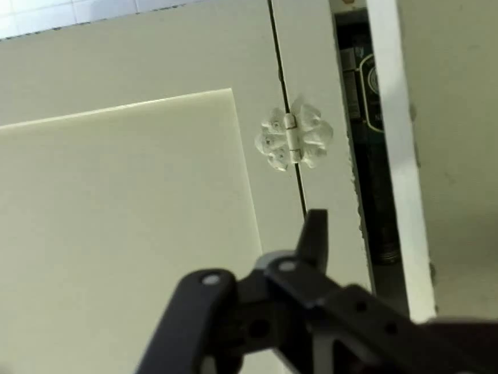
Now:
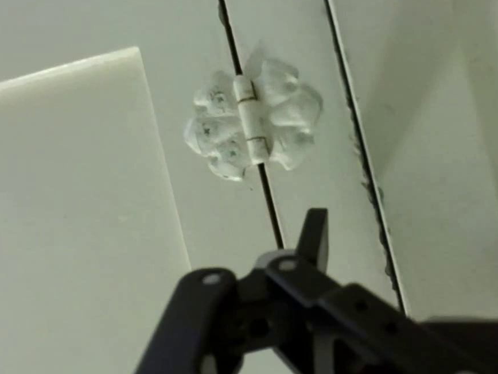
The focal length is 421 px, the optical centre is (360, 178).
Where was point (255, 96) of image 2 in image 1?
[295, 126]
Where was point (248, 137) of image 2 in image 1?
[290, 148]
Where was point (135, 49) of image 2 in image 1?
[229, 89]
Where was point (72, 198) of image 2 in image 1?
[190, 169]
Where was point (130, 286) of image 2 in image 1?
[220, 220]
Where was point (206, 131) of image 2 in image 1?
[267, 141]
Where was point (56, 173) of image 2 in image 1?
[181, 154]
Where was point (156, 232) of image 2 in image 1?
[236, 193]
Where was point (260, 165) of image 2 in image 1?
[296, 164]
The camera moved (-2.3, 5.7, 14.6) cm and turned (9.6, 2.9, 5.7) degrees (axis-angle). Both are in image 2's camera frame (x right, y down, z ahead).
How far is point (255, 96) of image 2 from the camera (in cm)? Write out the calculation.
In image 1: (295, 126)
Lens distortion: small
Corrected for the turn = (295, 126) rotated by (-9.6, -2.9, -5.7) degrees = (272, 204)
Parallax in y = 204 − 96 = 108 px
Pixels from centre = 204 − 178 = 26 px
Depth = (focal length × move down − pixels from centre × move ahead) / parallax = (421 × 5.7 − 26 × 14.6) / 108 = (2399.7 − 379.6) / 108 = 2020.1 / 108 = 18.7 cm
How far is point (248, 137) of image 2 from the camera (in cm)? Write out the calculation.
In image 1: (290, 148)
Lens distortion: small
Corrected for the turn = (290, 148) rotated by (-9.6, -2.9, -5.7) degrees = (268, 227)
Parallax in y = 227 − 137 = 90 px
Pixels from centre = 227 − 178 = 49 px
Depth = (focal length × move down − pixels from centre × move ahead) / parallax = (421 × 5.7 − 49 × 14.6) / 90 = (2399.7 − 715.4) / 90 = 1684.3 / 90 = 18.7 cm
